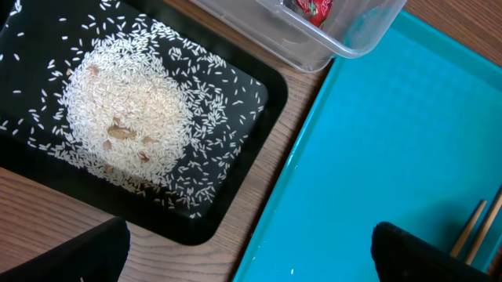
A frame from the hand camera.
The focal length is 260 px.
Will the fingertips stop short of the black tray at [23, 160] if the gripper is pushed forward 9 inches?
no
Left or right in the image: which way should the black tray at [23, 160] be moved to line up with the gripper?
right
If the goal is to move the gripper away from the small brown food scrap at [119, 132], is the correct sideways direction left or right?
right
